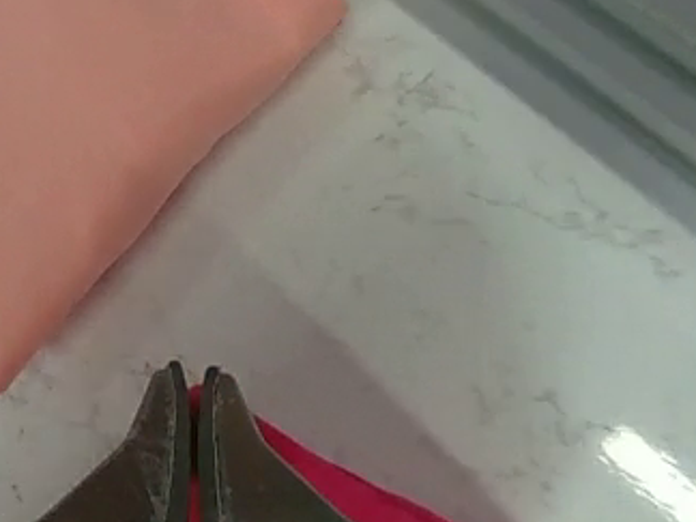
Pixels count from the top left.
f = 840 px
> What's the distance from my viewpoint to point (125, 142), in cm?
35.4
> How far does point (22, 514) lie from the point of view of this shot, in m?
0.417
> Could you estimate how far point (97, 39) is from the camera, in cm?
35.7
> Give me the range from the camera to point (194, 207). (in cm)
41.8
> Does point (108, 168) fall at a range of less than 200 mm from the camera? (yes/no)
no
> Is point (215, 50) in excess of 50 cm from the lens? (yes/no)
no
